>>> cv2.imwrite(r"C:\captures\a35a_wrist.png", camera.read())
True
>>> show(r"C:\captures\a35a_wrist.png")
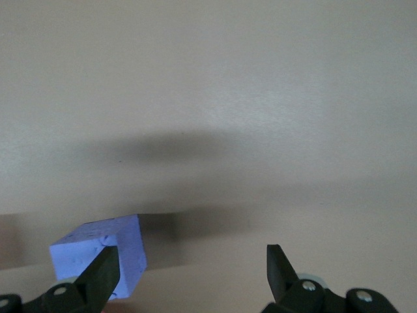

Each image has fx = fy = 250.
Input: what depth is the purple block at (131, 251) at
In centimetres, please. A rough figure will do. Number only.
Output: 25
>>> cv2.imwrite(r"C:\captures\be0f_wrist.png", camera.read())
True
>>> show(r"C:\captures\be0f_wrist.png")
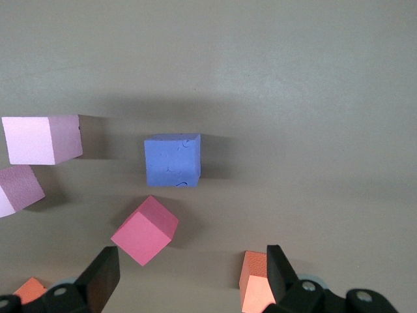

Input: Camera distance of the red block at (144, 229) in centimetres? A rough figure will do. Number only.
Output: 33
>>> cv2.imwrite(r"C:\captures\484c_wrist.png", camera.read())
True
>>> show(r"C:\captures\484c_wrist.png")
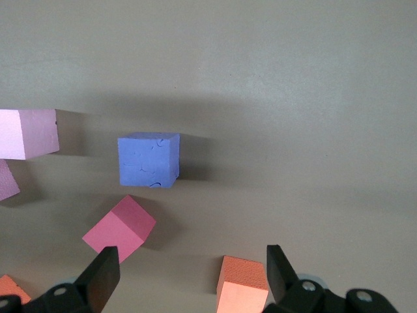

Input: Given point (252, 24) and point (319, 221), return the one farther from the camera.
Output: point (319, 221)
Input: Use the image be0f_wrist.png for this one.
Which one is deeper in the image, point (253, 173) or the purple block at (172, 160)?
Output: point (253, 173)
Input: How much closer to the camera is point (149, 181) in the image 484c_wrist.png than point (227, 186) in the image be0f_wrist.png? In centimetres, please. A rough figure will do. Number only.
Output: 7
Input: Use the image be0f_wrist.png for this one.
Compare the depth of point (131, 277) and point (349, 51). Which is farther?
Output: point (131, 277)
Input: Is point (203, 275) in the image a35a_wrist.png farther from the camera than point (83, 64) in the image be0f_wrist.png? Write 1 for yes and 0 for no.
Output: 0
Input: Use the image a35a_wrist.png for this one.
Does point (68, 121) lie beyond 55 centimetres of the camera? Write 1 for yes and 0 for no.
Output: 0
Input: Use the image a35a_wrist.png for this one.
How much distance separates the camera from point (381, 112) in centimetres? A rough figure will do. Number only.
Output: 26
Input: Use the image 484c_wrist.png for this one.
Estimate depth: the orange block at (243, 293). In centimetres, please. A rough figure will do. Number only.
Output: 33
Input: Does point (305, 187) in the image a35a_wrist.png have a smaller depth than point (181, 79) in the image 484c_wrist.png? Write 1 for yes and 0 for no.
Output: 1
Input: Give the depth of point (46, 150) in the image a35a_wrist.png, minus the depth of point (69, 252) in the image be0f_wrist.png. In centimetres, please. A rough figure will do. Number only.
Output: -14
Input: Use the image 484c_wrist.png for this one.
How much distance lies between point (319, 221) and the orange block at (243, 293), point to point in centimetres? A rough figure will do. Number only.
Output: 15
